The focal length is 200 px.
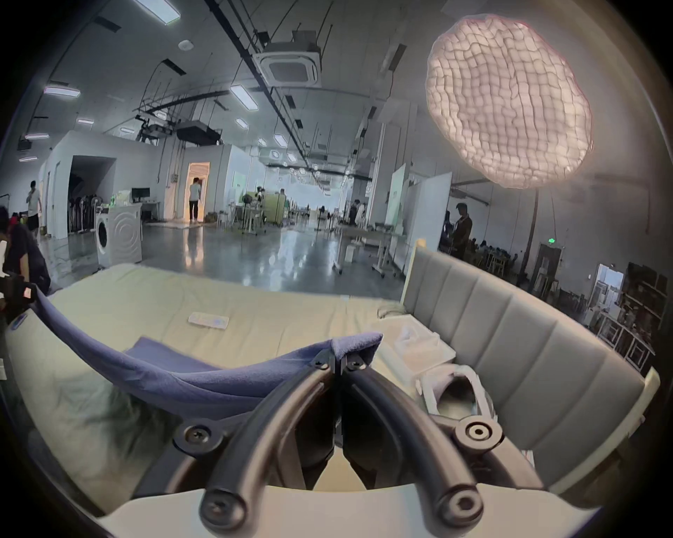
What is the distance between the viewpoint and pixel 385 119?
415.1 centimetres

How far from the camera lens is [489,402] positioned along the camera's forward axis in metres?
0.342

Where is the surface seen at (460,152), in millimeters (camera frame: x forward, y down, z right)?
(832, -637, 678)

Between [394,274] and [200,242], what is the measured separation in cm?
421.2

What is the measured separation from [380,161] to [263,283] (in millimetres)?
5164

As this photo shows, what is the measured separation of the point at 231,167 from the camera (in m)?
5.845

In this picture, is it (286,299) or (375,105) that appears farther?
(375,105)

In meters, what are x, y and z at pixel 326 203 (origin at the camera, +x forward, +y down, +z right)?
(6.903, -2.358, -0.352)

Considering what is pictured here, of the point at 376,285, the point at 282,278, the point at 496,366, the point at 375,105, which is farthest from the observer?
the point at 375,105

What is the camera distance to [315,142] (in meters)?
6.713

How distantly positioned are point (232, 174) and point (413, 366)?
7649mm

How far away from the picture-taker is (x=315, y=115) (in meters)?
5.704

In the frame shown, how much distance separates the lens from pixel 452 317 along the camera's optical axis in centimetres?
65.0

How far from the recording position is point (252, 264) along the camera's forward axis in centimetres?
304.3

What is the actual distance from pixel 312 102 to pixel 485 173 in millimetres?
6827

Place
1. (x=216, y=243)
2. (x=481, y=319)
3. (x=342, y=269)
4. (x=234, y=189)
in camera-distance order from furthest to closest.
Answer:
(x=234, y=189), (x=216, y=243), (x=342, y=269), (x=481, y=319)

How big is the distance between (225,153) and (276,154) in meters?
1.976

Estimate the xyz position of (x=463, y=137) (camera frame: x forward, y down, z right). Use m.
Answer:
(0.742, -0.678, 0.657)

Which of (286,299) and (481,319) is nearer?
(481,319)

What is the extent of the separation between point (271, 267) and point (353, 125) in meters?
6.232

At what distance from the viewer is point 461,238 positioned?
3.646 meters

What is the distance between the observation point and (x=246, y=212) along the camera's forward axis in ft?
19.679

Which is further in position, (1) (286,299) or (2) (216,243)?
(2) (216,243)
